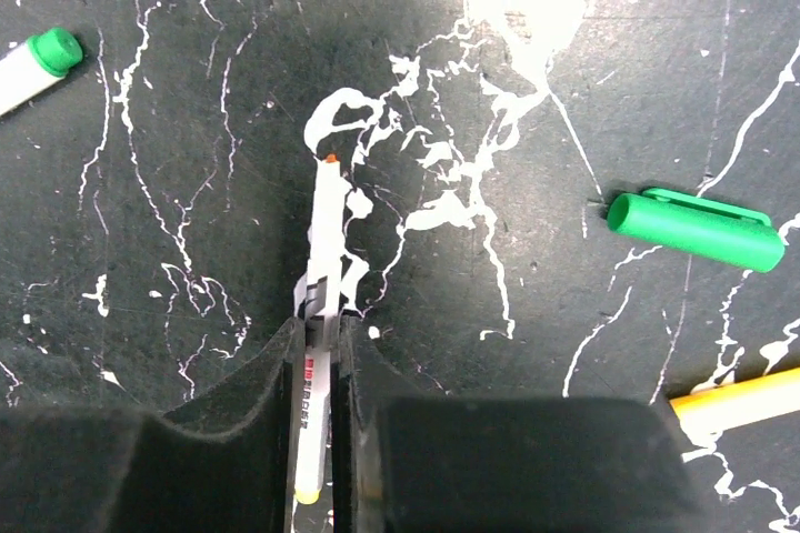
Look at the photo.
The depth of the whitish marker pen at pixel (x=36, y=66) is 11.8 centimeters.
Centering the tool tip on the whitish marker pen at pixel (x=36, y=66) calls for a sideways translation of 6.8 centimeters to the left.
